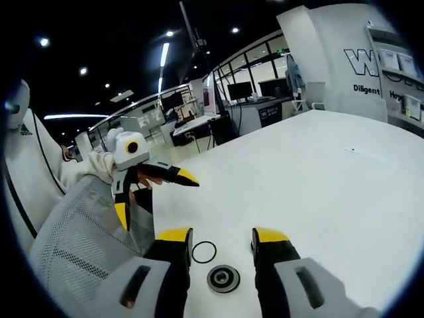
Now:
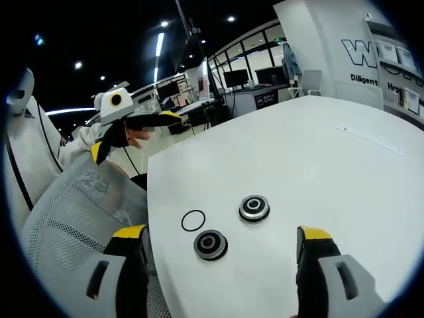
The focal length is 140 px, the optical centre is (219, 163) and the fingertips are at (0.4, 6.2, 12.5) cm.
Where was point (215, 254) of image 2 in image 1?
[229, 288]
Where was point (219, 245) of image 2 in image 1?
[232, 280]
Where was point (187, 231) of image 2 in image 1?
[199, 263]
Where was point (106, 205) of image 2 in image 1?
[113, 229]
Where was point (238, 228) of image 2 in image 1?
[250, 260]
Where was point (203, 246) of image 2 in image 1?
[216, 281]
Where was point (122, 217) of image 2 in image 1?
[129, 242]
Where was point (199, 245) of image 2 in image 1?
[212, 279]
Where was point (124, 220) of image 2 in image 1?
[132, 245]
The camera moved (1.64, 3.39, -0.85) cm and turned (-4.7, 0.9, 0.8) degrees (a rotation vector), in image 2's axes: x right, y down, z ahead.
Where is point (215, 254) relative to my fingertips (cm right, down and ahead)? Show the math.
In image 1: (229, 288)
Lens distortion: too large to triangulate
Depth ≈ 13.9 cm
Right of the camera ≈ -0.4 cm
Down from the camera ≈ 10.7 cm
Offset = (right, down, depth) − fingertips = (-0.4, 10.7, 13.9) − (0.4, 6.2, 12.5) = (-0.8, 4.5, 1.4) cm
If I closed now, would that point be between the fingertips? no
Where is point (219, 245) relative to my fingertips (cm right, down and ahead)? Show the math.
In image 1: (232, 280)
Lens distortion: too large to triangulate
Depth ≈ 14.7 cm
Right of the camera ≈ 0.0 cm
Down from the camera ≈ 9.8 cm
Offset = (right, down, depth) − fingertips = (0.0, 9.8, 14.7) − (0.4, 6.2, 12.5) = (-0.4, 3.6, 2.2) cm
If I closed now, would that point be between the fingertips? no
